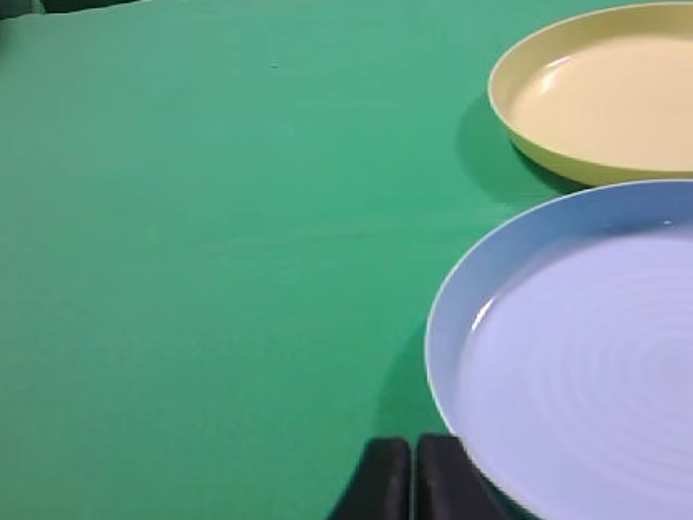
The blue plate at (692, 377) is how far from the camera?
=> 295 mm
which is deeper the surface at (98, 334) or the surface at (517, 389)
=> the surface at (98, 334)
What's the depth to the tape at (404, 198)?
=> not visible
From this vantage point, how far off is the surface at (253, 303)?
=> 376 mm
